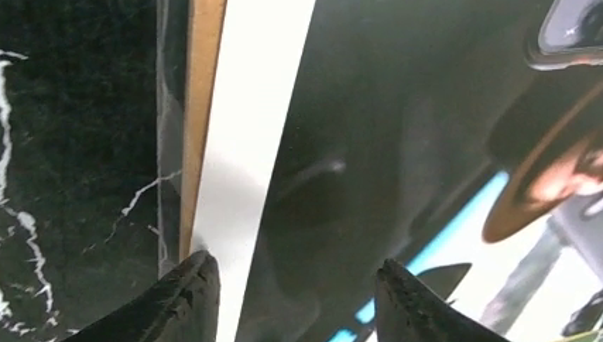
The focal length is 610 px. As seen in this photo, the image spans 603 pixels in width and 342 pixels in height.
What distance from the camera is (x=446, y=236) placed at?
0.186 m

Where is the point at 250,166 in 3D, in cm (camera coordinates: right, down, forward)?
(-1.1, -0.1, 13.5)

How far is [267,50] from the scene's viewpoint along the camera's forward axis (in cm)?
11.7

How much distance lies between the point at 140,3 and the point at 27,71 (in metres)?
0.023

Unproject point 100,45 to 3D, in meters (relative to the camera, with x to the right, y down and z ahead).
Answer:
(-0.035, -0.022, 0.107)

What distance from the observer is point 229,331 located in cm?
17.7

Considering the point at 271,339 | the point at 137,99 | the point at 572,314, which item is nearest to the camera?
the point at 137,99

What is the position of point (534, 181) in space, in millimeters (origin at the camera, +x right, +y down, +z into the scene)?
(70, 3, 183)

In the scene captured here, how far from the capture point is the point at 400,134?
146 mm

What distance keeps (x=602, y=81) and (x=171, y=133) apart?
11.3cm

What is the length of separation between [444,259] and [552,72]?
0.070 m

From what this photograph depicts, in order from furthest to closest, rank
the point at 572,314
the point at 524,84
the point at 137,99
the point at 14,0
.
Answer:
the point at 572,314 > the point at 524,84 > the point at 137,99 > the point at 14,0

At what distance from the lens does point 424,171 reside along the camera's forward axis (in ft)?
0.524

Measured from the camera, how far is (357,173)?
0.150 metres

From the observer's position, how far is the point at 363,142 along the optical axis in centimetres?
14.3

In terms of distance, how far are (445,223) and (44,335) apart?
0.377 ft

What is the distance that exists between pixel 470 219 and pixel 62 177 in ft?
0.385

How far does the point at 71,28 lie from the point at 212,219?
55 mm

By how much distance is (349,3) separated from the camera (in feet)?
0.381

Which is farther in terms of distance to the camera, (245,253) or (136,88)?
(245,253)

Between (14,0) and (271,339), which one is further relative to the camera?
(271,339)

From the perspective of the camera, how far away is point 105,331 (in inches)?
3.69
